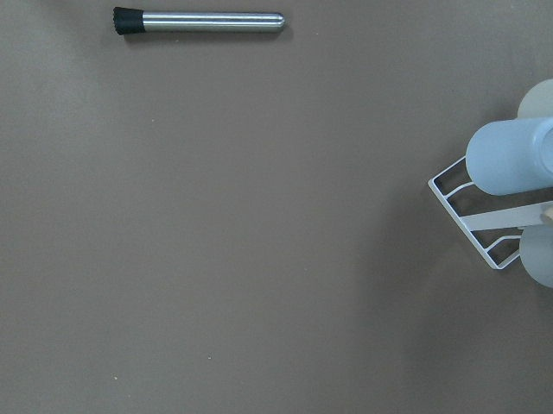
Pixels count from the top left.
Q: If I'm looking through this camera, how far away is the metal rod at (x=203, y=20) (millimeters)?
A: approx. 486 millimeters
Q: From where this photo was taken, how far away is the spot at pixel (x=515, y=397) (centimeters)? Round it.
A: approx. 47 centimeters
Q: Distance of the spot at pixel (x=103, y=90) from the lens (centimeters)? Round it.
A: approx. 50 centimeters
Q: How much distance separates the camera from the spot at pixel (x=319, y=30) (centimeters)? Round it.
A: approx. 51 centimeters
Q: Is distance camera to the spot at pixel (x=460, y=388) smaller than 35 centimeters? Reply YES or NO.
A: NO
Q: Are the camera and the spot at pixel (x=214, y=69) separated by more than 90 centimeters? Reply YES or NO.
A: NO
